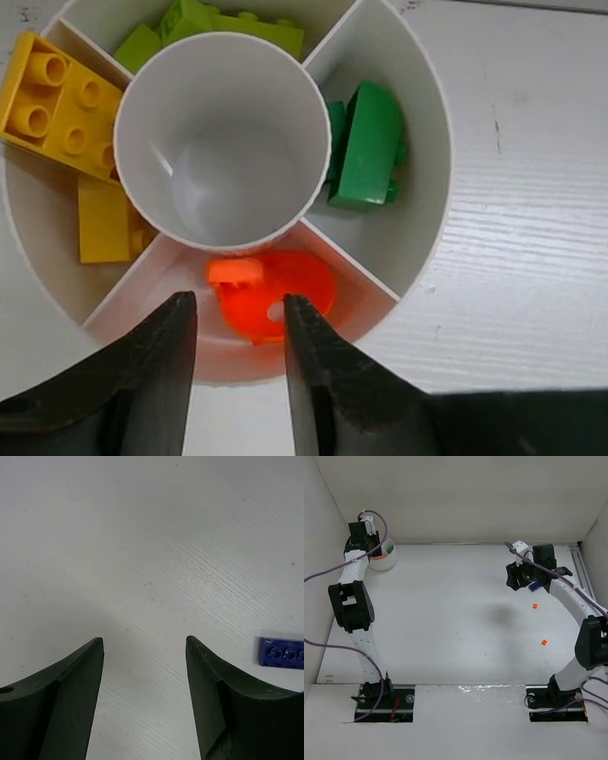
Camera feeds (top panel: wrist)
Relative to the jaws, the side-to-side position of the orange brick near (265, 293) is 1.0 centimeters to the right.
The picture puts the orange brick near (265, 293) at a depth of 21.4 centimeters.
